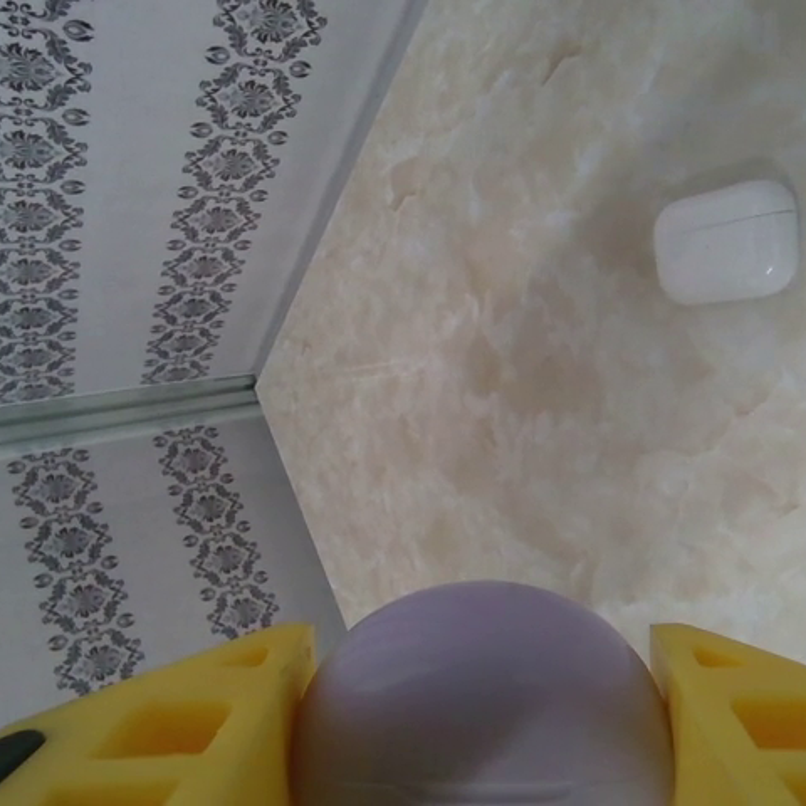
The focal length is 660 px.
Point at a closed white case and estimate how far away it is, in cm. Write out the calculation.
Position in the image: (726, 242)
Opposite edges: (653, 252), (798, 233)
Apparent size = √((798 − 653)² + (252 − 233)²) = 146 px
Physical size ≈ 5.8 cm
Depth = focal length × physical size ÷ apparent size = 660 × 5.8 ÷ 146 = 26.2 cm
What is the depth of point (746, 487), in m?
0.290
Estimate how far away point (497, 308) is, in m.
0.398
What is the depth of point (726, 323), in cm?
28.5
